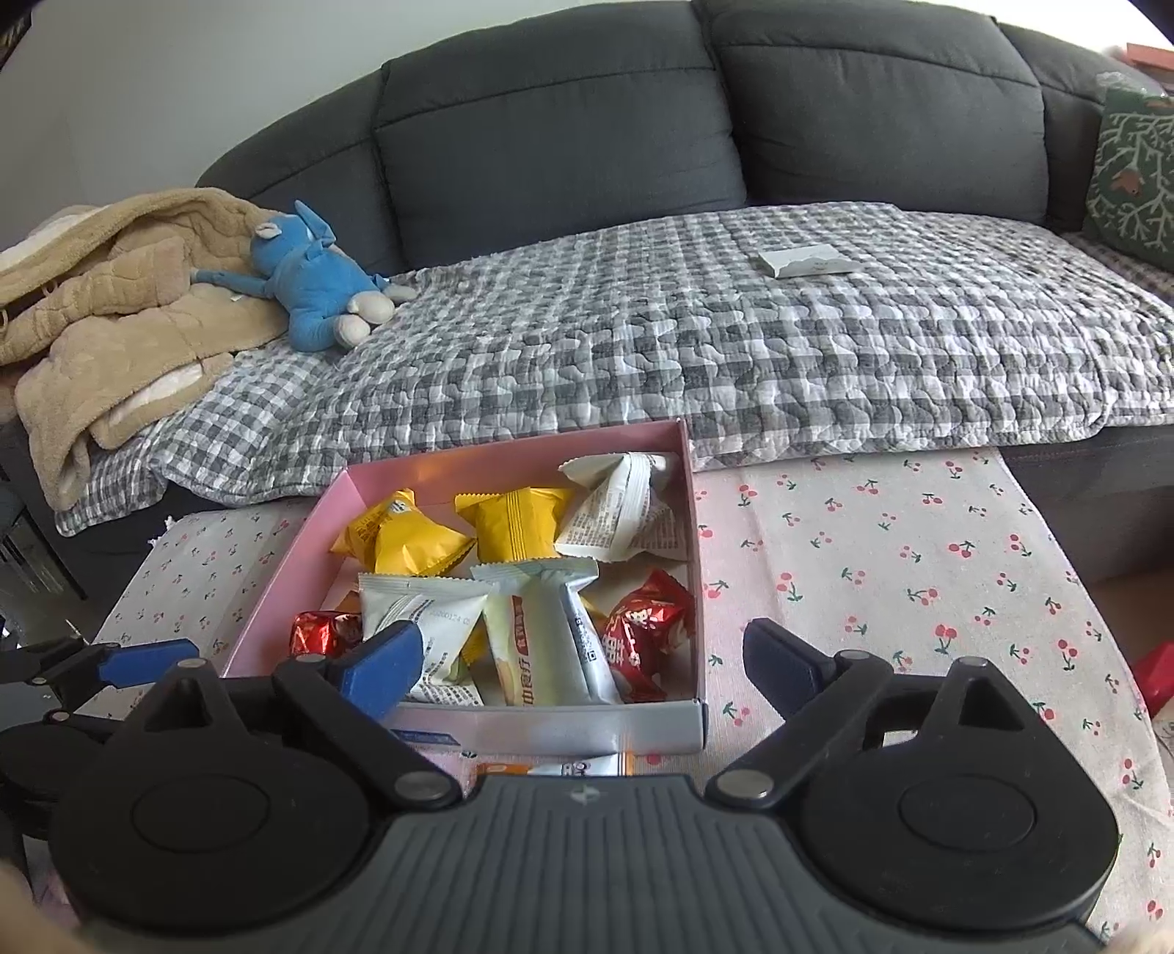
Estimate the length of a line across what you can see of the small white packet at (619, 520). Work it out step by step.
Actual span ≈ 5.7 cm
Edge pixels: (617, 454), (621, 561)
Span in the image = √((621 - 617)² + (561 - 454)²) = 107 px
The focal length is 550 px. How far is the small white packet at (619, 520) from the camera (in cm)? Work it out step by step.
Depth = focal length × actual span / span in the image = 550 × 5.7 / 107 = 29.3 cm
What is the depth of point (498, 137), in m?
0.693
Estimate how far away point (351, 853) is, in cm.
4.2
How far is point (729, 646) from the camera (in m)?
0.251
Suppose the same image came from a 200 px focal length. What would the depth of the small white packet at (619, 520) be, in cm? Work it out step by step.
Depth = focal length × actual span / span in the image = 200 × 5.7 / 107 = 10.7 cm
